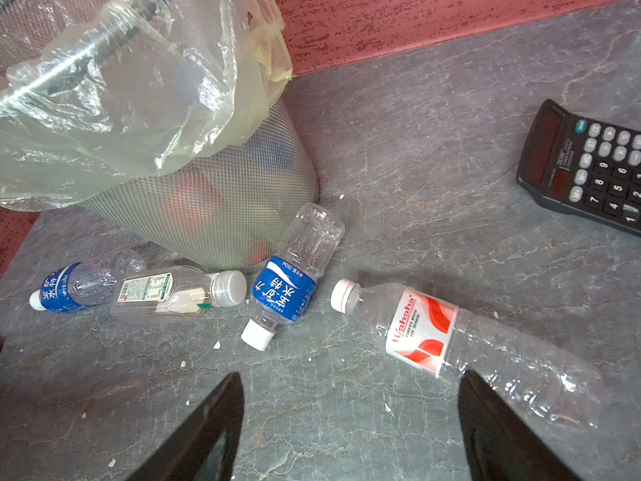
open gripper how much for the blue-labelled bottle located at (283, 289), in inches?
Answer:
Something like 2.3 inches.
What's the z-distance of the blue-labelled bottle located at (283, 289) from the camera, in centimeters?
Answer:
Close to 31.0 centimeters.
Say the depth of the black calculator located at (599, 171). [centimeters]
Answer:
The black calculator located at (599, 171) sits about 31.2 centimeters away.
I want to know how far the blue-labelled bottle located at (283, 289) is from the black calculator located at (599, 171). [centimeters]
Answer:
The distance is about 35.6 centimeters.
